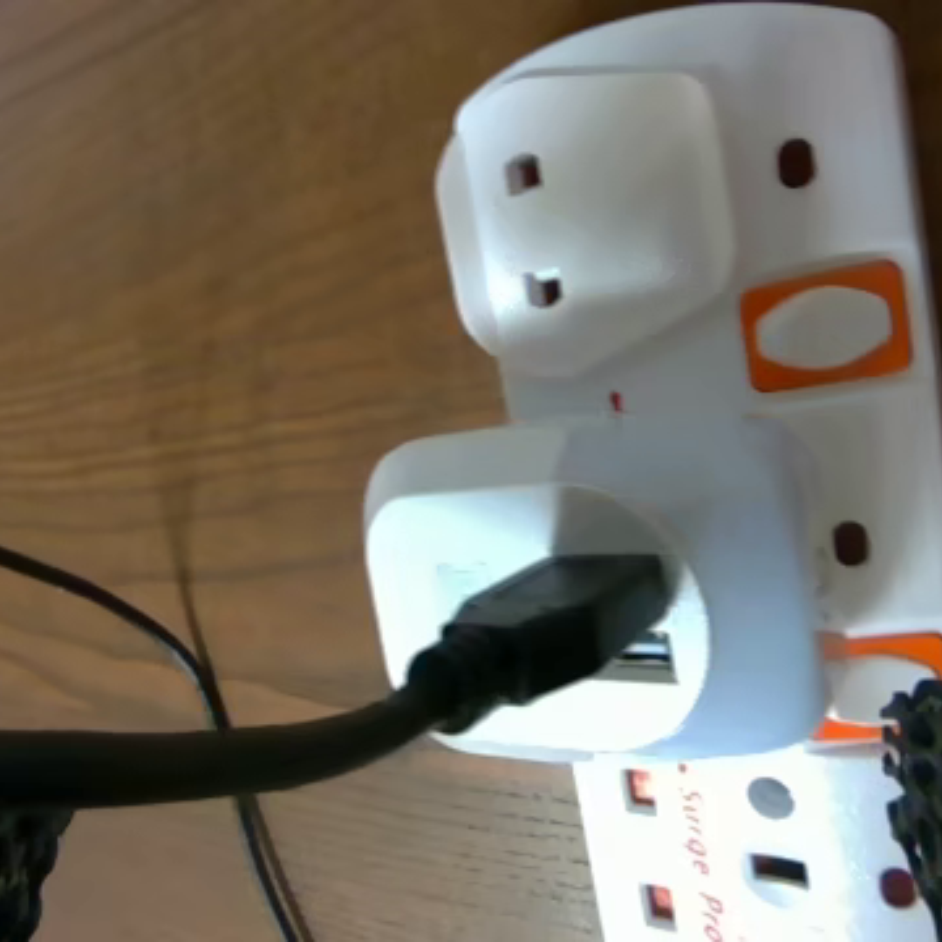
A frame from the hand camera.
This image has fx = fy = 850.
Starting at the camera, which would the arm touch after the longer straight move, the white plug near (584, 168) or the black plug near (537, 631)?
the white plug
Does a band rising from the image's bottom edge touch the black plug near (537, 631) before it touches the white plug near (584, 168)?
yes
